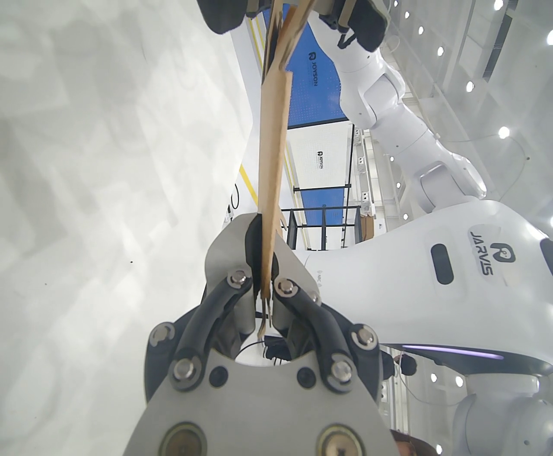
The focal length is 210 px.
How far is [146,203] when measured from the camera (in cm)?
25.6

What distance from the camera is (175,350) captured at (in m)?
0.068

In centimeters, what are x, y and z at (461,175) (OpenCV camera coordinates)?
(42.0, -12.1, 41.6)

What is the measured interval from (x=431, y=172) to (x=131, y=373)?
0.650 metres

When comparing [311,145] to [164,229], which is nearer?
[164,229]

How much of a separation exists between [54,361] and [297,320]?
0.695 feet

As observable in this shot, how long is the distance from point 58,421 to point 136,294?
0.417ft

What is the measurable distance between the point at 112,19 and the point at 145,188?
0.185m

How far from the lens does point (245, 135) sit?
0.586 metres

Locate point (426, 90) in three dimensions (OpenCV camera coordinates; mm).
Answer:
(3640, -3156, 4336)

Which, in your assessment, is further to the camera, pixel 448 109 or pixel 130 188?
pixel 448 109

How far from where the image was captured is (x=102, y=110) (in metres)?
0.198

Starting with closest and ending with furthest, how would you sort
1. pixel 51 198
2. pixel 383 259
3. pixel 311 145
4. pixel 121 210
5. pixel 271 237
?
pixel 271 237, pixel 51 198, pixel 121 210, pixel 383 259, pixel 311 145

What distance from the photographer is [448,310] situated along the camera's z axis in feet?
0.964

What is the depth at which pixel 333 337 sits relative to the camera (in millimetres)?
69

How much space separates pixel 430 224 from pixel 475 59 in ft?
16.815

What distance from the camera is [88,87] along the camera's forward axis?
18.3 cm

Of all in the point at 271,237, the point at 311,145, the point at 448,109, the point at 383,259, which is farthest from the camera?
the point at 448,109

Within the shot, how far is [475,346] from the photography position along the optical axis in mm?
268

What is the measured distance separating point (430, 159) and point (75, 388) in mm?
674

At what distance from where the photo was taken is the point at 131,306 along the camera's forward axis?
0.231 meters

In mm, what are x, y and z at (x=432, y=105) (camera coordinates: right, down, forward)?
(3688, -2777, 4264)

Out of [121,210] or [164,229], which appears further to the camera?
[164,229]
